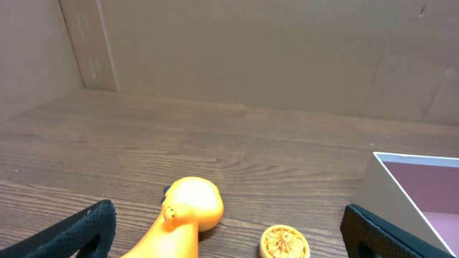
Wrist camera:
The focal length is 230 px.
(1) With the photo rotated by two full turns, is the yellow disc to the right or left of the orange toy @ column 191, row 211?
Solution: Right.
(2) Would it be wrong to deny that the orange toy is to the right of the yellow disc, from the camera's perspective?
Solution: No.
